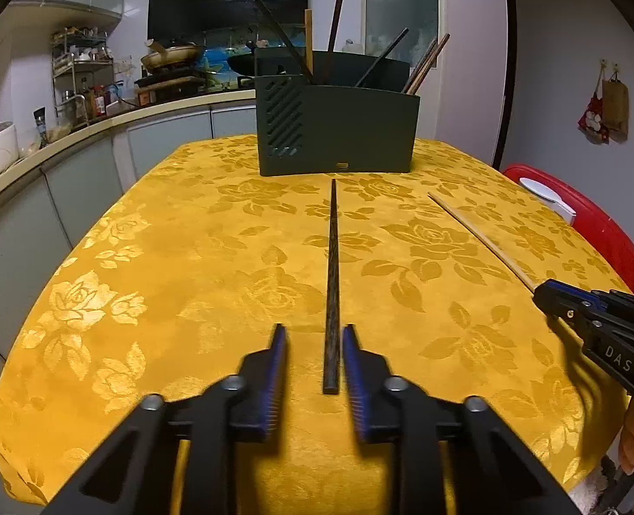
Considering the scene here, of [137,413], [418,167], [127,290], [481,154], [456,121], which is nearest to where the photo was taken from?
[137,413]

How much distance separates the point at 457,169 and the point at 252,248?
1.258 feet

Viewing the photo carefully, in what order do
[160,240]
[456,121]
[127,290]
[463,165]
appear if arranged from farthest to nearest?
[456,121]
[463,165]
[160,240]
[127,290]

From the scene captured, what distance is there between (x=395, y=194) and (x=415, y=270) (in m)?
0.132

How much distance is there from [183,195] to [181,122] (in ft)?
2.596

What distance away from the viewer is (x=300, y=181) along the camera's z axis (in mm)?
303

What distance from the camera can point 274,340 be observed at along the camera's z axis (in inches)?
4.31

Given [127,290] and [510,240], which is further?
[510,240]

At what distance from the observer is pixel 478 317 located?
0.461 feet

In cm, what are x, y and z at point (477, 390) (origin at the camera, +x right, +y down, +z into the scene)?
(7.9, 6.4, 10.1)

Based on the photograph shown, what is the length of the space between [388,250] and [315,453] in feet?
0.478

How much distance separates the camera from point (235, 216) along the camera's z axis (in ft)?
0.759

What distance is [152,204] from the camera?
259 mm

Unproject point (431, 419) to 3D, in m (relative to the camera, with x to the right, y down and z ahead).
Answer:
(0.032, 0.044, 0.059)

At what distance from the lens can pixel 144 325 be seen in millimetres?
128

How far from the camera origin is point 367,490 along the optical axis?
70mm

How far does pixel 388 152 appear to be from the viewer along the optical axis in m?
0.327

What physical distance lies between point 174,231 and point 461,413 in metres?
0.235

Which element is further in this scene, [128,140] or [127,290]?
[128,140]

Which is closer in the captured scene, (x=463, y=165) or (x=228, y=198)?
(x=228, y=198)

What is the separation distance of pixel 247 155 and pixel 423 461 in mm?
434

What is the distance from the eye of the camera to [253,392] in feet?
0.247

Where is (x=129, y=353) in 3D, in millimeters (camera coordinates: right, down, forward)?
(-101, 51, 112)
